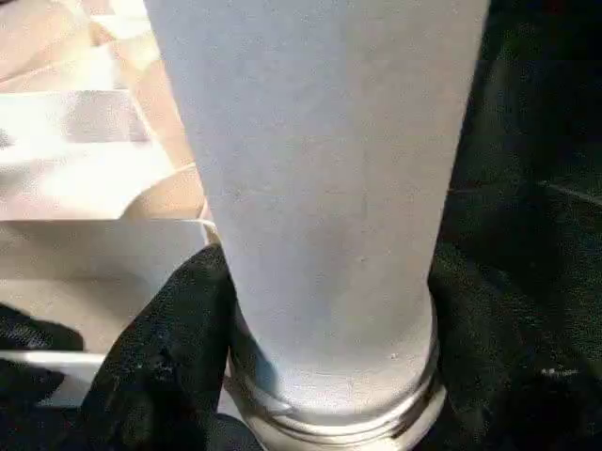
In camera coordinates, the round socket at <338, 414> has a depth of 82 mm.
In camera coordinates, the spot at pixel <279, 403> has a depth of 85 mm.
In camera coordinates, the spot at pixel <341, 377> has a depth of 79 mm.
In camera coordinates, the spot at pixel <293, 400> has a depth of 83 mm.
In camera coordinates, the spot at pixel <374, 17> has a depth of 37 mm.
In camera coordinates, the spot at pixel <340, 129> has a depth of 44 mm.
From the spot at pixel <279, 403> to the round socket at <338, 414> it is 14 mm.
